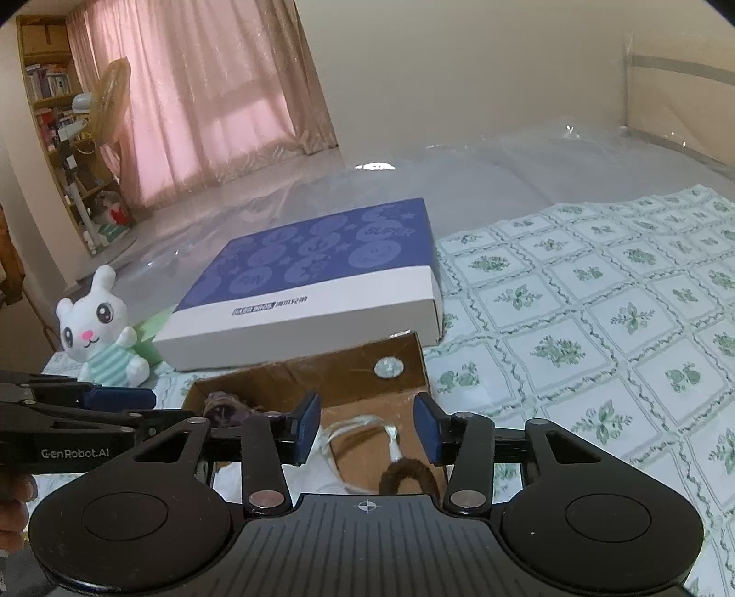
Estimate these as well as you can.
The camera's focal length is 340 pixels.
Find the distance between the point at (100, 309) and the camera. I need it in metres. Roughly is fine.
Close to 0.37 m.
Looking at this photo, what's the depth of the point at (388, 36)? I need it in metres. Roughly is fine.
Around 0.82 m.
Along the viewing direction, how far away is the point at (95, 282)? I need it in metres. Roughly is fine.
Somewhere near 0.39 m.
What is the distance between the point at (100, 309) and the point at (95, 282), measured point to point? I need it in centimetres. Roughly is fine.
Around 5 cm, point to point.
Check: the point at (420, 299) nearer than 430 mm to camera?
Yes
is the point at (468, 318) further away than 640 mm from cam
No
